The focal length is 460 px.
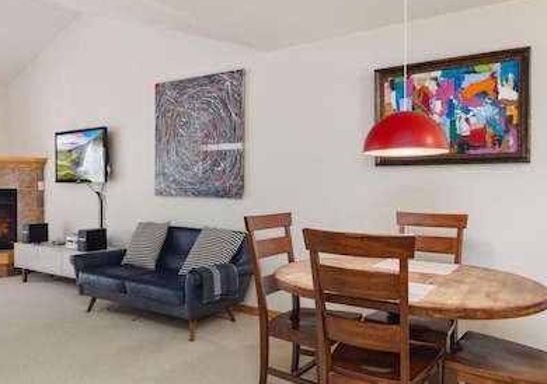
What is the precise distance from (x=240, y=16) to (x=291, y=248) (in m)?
1.67

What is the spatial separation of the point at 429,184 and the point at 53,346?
2.97 meters

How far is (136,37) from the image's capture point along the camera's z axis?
5.13m

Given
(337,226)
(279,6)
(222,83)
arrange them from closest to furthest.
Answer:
1. (279,6)
2. (337,226)
3. (222,83)

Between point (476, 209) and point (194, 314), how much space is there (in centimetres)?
216

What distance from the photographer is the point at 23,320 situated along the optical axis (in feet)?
12.6

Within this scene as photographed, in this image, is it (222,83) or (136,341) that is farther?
(222,83)

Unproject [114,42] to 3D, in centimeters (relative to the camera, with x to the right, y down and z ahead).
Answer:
(-184, -171, 537)

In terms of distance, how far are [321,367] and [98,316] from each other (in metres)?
2.87

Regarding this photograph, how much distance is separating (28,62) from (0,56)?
385mm

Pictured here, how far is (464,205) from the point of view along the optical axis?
320cm

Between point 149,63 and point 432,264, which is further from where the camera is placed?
point 149,63

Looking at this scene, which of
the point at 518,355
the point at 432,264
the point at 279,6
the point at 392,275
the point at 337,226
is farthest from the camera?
the point at 337,226

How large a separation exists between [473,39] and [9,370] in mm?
3709

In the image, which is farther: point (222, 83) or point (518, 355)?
point (222, 83)

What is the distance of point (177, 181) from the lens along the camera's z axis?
4.68 metres

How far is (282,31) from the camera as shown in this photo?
11.9 feet

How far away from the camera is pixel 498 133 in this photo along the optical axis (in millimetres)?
3065

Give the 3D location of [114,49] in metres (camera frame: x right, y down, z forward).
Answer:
(-1.85, -1.63, 5.36)

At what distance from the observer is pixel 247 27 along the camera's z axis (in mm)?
3514

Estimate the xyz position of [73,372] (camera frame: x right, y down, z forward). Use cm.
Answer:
(-127, 114, 275)

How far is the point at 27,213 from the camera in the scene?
6156mm

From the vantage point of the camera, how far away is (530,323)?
2962mm
